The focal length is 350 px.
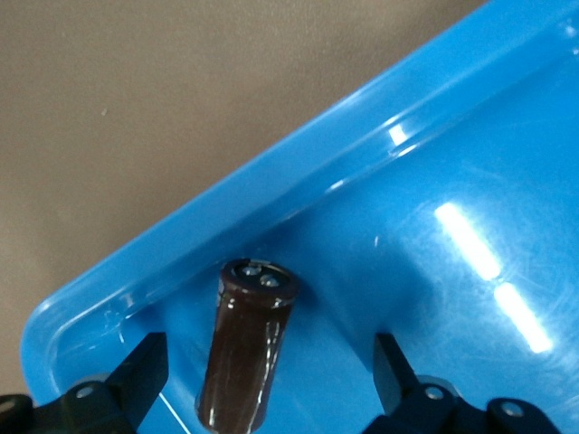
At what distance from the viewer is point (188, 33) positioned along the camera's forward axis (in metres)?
0.128

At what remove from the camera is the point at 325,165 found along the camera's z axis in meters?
0.100

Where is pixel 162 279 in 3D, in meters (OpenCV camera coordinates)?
(-0.050, 0.023, 0.135)

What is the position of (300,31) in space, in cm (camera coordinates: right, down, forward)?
(0.3, -6.6, 12.2)

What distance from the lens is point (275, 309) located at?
11.6cm

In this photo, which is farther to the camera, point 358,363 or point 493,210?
point 358,363

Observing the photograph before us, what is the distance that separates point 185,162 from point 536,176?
0.127 m

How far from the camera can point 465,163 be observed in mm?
120

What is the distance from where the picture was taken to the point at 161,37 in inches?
5.09

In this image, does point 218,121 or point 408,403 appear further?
point 218,121

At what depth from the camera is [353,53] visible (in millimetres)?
121

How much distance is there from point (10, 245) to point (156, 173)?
0.083 m

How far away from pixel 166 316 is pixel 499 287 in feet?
0.438

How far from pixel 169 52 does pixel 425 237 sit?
0.384 ft

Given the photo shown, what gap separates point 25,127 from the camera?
0.146 metres

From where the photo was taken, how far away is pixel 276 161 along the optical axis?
0.101 m

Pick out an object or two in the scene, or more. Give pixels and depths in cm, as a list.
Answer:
- electrolytic capacitor [247, 353]: 11.9 cm

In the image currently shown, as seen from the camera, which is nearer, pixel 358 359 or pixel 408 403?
pixel 408 403
